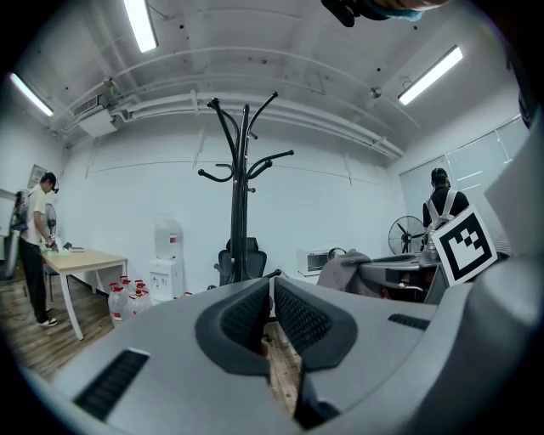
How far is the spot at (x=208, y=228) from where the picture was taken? approx. 1.52 m
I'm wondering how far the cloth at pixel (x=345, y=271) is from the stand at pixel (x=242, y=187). approx. 0.37 m
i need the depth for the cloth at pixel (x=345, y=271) approx. 0.19 m
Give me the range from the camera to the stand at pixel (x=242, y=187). approx. 0.42 m
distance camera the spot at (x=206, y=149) approx. 1.68 m
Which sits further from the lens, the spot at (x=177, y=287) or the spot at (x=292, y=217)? the spot at (x=292, y=217)
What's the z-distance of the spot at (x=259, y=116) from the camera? approx. 1.55 m
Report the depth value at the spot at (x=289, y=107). approx. 1.40 m
